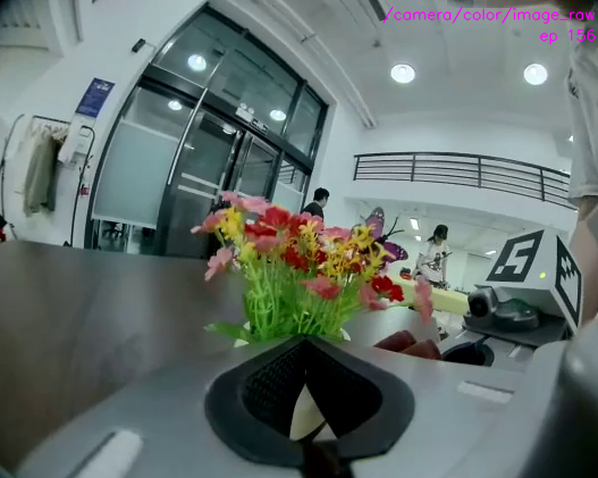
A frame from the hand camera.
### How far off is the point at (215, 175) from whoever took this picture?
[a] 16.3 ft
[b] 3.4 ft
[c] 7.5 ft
[c]

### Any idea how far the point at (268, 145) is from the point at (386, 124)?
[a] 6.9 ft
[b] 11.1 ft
[b]

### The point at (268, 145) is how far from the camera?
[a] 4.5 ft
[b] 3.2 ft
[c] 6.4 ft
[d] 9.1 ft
[d]

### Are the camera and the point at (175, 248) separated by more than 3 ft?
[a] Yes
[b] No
[a]

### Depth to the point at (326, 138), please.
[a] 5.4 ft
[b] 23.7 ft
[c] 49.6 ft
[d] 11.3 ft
[d]

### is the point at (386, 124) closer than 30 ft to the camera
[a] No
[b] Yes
[b]

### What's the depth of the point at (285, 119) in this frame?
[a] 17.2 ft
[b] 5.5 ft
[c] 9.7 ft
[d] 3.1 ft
[c]

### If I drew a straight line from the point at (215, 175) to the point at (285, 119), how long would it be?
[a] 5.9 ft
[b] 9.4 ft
[a]

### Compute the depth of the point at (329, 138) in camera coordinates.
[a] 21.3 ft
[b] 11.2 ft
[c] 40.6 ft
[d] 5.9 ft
[b]

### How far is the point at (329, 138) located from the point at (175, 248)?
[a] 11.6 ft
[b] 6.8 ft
[a]

